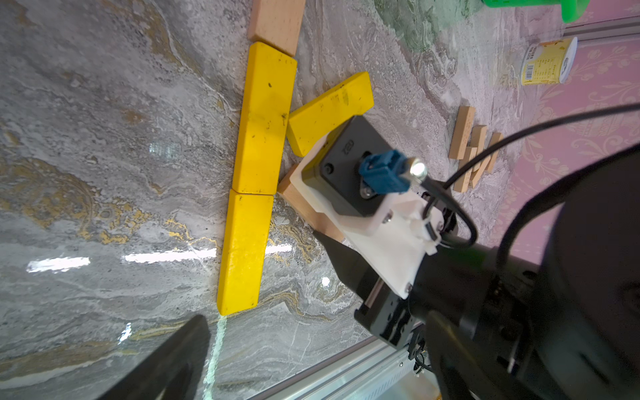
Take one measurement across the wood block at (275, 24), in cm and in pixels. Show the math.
True size ~ 3.2 cm
Endpoints: (250, 20), (300, 28)
Size in pixels = sqrt((300 - 250)**2 + (28 - 20)**2) = 51 px
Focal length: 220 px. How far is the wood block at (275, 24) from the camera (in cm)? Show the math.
Depth = focal length * true size / size in pixels = 220 * 3.2 / 51 = 13.8 cm
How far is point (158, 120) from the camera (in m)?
0.13
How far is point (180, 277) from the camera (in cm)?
15.8
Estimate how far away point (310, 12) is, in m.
0.17
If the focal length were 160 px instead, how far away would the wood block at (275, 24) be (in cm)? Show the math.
Depth = focal length * true size / size in pixels = 160 * 3.2 / 51 = 10.0 cm
